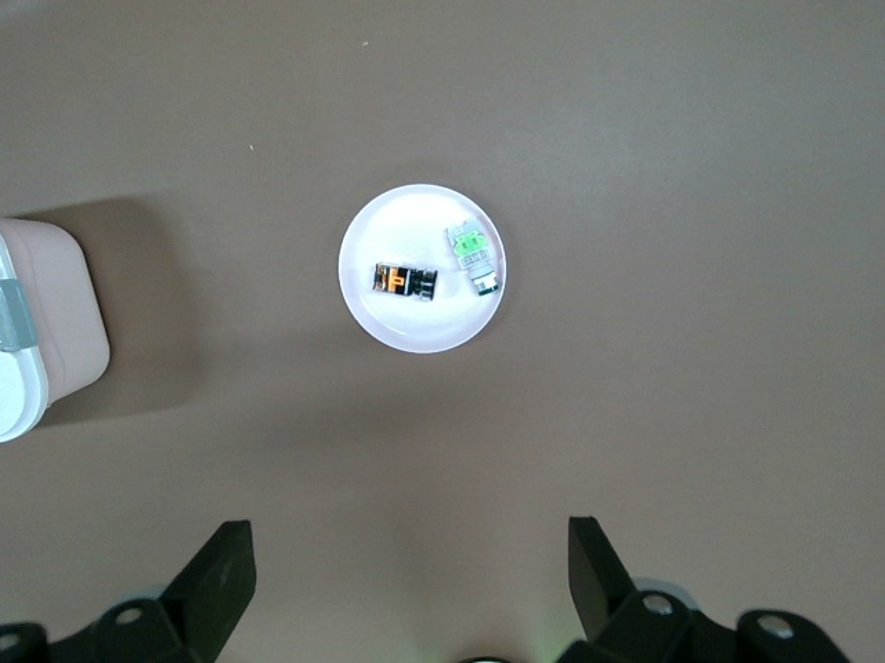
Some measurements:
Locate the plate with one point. (416, 329)
